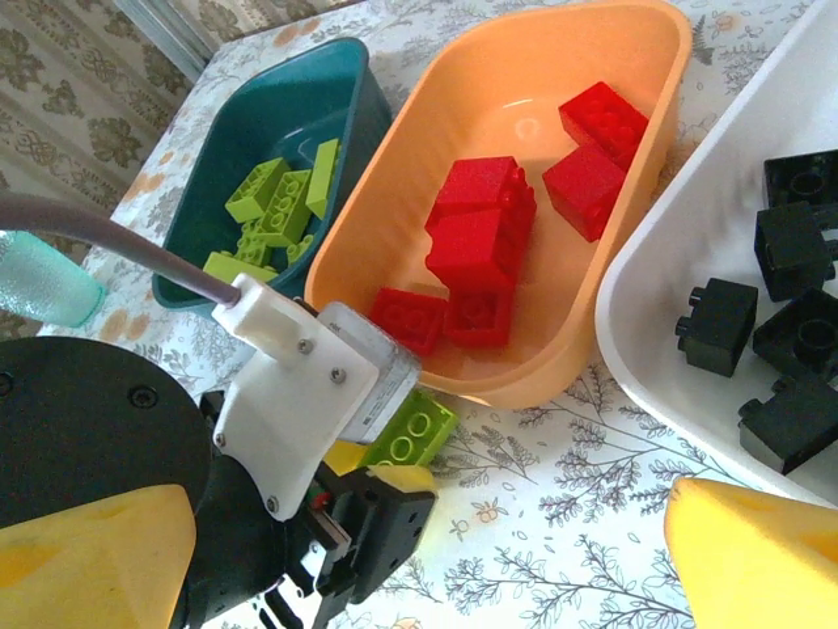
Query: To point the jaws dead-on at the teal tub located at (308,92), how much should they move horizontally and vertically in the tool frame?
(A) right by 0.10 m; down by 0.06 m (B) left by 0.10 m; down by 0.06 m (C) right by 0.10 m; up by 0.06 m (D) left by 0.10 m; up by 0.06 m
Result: D
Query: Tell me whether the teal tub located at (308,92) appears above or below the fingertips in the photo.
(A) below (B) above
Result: B
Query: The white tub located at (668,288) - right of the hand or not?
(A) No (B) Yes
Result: B
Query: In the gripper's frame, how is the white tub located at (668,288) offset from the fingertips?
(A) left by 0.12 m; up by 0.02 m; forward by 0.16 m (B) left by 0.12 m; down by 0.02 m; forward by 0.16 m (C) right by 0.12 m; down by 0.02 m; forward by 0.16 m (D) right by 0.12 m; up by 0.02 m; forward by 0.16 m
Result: C
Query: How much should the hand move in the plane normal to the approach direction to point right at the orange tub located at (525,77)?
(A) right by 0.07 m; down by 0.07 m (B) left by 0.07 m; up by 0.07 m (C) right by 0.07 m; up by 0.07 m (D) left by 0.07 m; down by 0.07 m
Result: C
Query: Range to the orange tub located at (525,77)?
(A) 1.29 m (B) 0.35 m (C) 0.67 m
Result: B
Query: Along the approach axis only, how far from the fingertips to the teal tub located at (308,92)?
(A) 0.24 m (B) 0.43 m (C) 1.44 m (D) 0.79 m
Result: B
